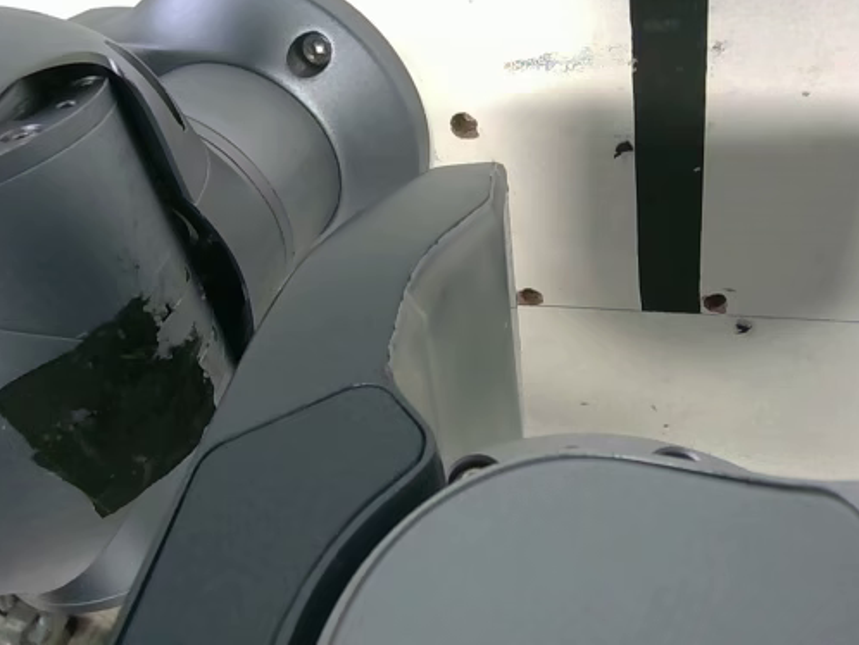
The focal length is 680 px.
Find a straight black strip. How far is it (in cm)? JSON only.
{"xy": [670, 59], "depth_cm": 18.5}
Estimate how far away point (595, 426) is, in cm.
28.0
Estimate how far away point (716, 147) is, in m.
0.197
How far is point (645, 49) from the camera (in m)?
0.185
